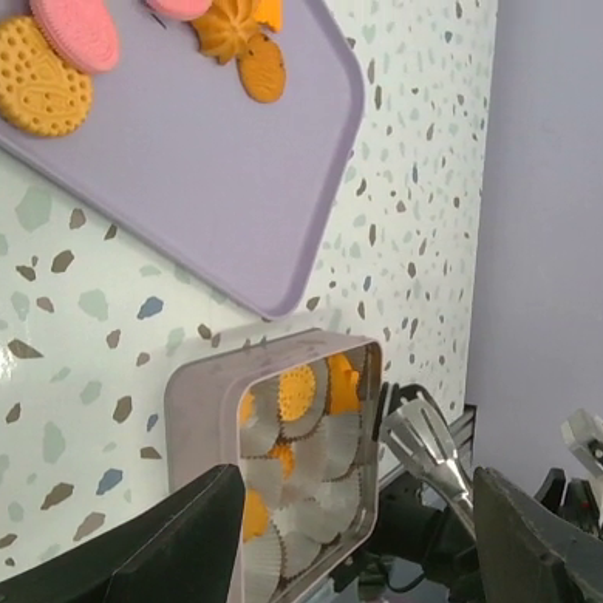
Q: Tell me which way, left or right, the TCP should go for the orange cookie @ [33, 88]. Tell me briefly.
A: Hmm, left.
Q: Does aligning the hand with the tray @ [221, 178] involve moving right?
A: no
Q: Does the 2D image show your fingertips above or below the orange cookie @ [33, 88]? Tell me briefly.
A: The fingertips appear below the orange cookie @ [33, 88] in the 2D image.
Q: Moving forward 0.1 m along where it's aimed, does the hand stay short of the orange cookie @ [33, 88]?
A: yes
